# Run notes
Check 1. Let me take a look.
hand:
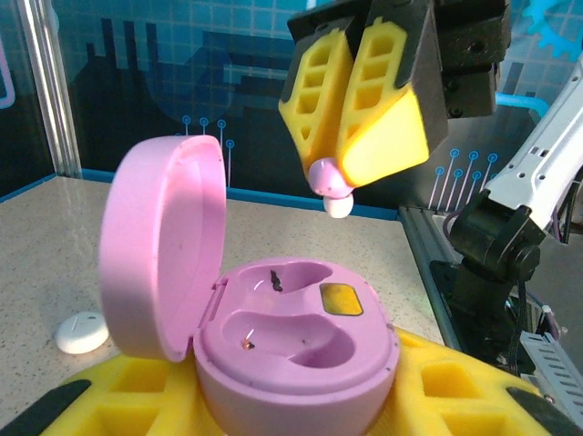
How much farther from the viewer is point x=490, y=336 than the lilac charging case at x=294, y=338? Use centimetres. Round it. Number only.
34

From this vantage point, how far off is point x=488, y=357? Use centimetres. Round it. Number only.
38

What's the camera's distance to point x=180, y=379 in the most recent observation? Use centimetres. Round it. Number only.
6

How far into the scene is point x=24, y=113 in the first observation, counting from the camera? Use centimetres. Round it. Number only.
67

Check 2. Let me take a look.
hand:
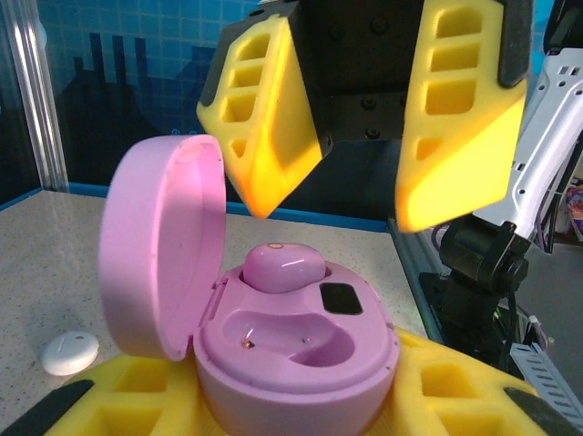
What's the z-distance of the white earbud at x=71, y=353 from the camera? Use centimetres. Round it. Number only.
34

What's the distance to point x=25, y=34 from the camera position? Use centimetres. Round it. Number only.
64

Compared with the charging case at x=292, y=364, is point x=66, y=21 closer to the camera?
no

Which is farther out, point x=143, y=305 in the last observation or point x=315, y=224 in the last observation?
point x=315, y=224 in the last observation

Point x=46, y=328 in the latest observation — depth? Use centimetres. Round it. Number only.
39

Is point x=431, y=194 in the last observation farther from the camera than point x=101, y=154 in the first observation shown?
no

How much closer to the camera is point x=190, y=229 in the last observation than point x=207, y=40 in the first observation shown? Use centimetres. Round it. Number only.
56

